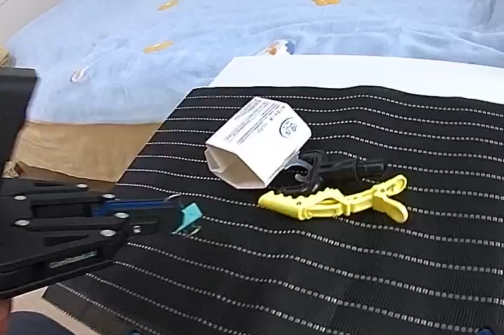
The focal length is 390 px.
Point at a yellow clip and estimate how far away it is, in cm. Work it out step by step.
Pixel: (330, 203)
Opposite edges: (258, 204), (393, 199)
Span in pixels = √((393 − 258)² + (204 − 199)²) = 135 px
True span ≈ 9.5 cm
Depth = focal length × true span / span in pixels = 390 × 9.5 / 135 = 27.4 cm
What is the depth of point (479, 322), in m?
0.20
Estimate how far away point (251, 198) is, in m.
0.31
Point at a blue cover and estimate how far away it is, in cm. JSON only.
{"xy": [470, 6], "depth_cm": 58.2}
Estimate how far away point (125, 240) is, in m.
0.20
